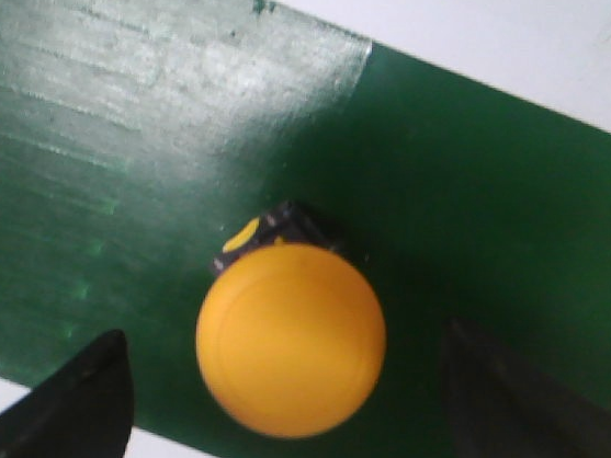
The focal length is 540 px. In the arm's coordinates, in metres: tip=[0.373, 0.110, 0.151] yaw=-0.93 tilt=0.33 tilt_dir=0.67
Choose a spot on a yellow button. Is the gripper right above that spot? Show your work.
Yellow button: at (291, 336)
Spot straight below the gripper: (289, 366)
Error right in the image ≈ 0.001 m
Error up in the image ≈ 0.009 m
Image right, in the arm's axes = (cos(yaw), sin(yaw)) = (cos(-0.93), sin(-0.93)) = (0.598, -0.802)
Image up, in the arm's axes = (-sin(yaw), cos(yaw)) = (0.802, 0.598)
Move = error right * image right + error up * image up = 0.001 * (0.598, -0.802) + 0.009 * (0.802, 0.598) = (0.008, 0.005) m
New position = tip + move = (0.373, 0.110) + (0.008, 0.005) = (0.381, 0.115) m
Length of the move = sqrt(0.008^2 + 0.005^2) = 0.009 m
Lined up (within 0.02 m)? 0.009 < 0.02, so yes
